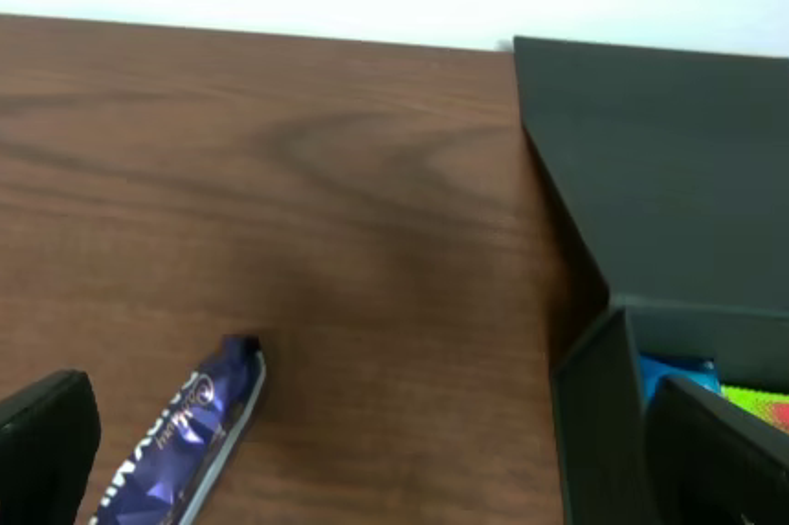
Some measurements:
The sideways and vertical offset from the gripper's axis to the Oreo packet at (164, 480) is 79 millimeters to the left and 131 millimeters down.
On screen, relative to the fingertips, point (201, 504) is lower.
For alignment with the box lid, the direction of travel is right.
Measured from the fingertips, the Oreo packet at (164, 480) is 176 millimeters away.
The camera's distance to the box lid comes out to 283 millimeters.
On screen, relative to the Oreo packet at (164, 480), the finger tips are higher.
